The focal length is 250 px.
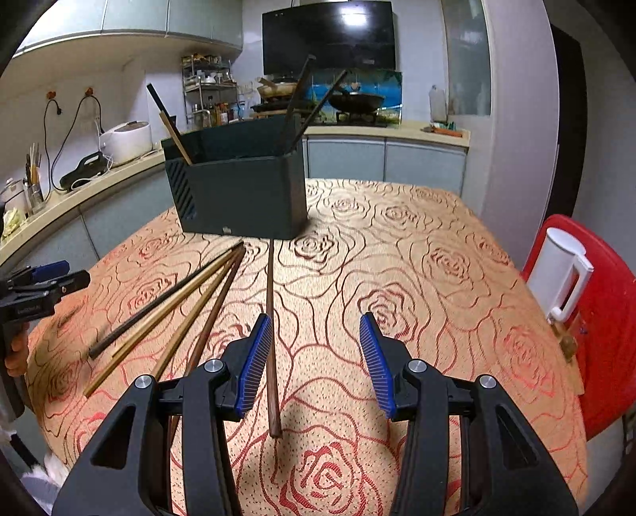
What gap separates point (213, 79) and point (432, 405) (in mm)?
1760

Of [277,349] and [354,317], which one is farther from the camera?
[354,317]

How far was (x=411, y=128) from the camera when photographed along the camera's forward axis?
4.004 ft

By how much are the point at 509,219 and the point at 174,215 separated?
1.077 metres

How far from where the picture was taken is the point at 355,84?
1.068m

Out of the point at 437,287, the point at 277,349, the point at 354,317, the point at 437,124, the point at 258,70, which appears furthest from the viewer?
the point at 258,70

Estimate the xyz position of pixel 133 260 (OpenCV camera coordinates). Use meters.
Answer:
(-0.284, 0.001, 0.303)

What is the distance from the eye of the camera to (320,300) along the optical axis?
0.228 meters

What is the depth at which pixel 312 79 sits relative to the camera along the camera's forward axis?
130.2cm

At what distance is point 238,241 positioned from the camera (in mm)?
334

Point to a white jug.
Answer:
[561,274]

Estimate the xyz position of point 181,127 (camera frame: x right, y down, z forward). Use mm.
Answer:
(-828, -821, 1181)

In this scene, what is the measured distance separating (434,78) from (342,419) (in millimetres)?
1728

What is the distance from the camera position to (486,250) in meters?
0.286

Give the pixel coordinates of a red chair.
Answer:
(608,318)

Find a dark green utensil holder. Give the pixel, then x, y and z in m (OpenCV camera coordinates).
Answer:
(243, 191), at (-0.094, -0.090, 0.298)

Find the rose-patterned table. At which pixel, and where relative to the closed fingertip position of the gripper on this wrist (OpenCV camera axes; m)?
[398,254], offset (0.098, -0.044, 0.157)

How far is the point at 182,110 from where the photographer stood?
3.736 feet

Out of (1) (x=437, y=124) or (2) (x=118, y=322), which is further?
(1) (x=437, y=124)

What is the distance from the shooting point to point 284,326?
0.202m

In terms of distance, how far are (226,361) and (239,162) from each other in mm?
259
